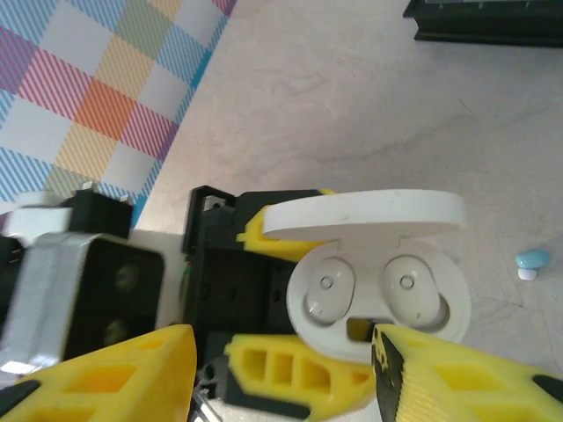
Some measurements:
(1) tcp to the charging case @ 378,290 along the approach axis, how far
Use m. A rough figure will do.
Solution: 0.02 m
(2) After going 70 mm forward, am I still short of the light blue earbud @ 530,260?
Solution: yes
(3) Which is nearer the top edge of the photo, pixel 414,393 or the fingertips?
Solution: the fingertips
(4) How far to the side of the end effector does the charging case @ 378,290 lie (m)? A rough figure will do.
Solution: right 0.03 m
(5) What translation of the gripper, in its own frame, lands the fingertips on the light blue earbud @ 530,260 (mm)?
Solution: right 199 mm; down 82 mm; forward 160 mm
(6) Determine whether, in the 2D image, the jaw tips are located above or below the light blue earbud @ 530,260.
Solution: below
